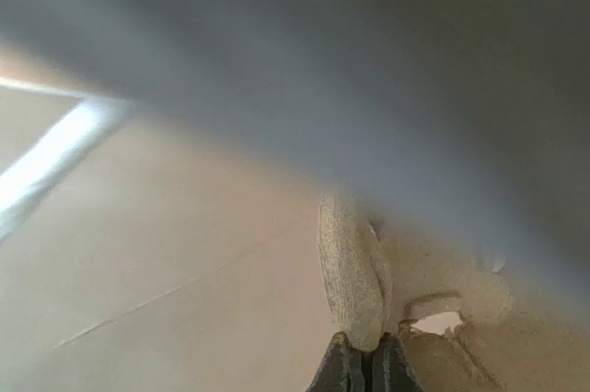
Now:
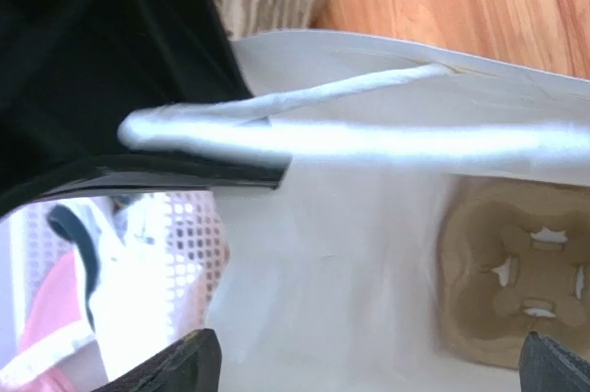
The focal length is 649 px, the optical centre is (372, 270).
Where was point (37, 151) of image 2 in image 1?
moved
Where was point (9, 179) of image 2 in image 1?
moved
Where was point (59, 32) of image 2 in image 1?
moved
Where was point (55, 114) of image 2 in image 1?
moved
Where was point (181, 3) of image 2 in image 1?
moved
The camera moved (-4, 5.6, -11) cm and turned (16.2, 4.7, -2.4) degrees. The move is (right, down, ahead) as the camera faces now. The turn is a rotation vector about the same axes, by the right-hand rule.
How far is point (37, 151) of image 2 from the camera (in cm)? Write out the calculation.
Same point in image 1: it moved, so can't triangulate
Depth by eye: about 11.8 cm
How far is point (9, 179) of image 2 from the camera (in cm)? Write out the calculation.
Same point in image 1: it moved, so can't triangulate
Depth by eye: about 11.7 cm
